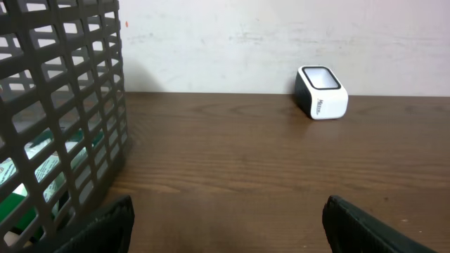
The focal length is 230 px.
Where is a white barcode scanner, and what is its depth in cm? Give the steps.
Position in the image: (320, 95)
Endpoints: (294, 92), (346, 92)
Span in the image = 346 - 294 = 52 px
Physical span ≈ 11.6 cm
Distance = focal length · physical span / span in the image = 230 · 11.6 / 52 = 51.3 cm
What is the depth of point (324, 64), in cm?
58.7
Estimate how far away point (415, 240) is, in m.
0.265
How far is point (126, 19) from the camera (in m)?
0.523
